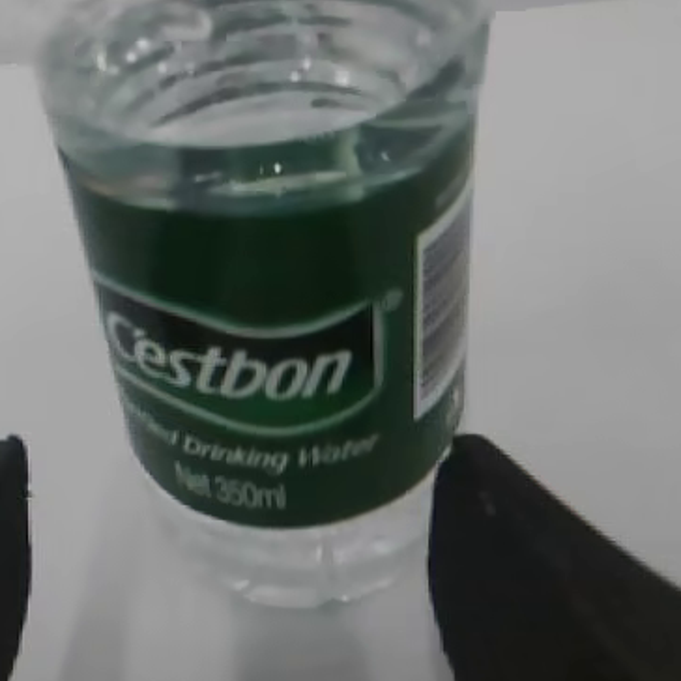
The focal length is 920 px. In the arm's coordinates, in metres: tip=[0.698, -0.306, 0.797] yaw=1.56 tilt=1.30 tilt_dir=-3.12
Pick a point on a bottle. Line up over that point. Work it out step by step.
Bottle: pixel (262, 330)
Where the gripper would land: (253, 646)
Offset right in the image ~ 0.008 m
Offset up in the image ~ 0.007 m
Image right, in the arm's axes = (cos(yaw), sin(yaw)) = (cos(1.56), sin(1.56)) = (0.011, 1.000)
Image up, in the arm's axes = (-sin(yaw), cos(yaw)) = (-1.000, 0.011)
Move = offset right * image right + offset up * image up = 0.008 * (0.011, 1.000) + 0.007 * (-1.000, 0.011) = (-0.007, 0.008) m
New position = tip + move = (0.698, -0.306) + (-0.007, 0.008) = (0.691, -0.298) m
Distance to move = sqrt((-0.007)**2 + 0.008**2) = 0.011 m
Already lined up (within 0.02 m)? 0.011 < 0.02, so yes
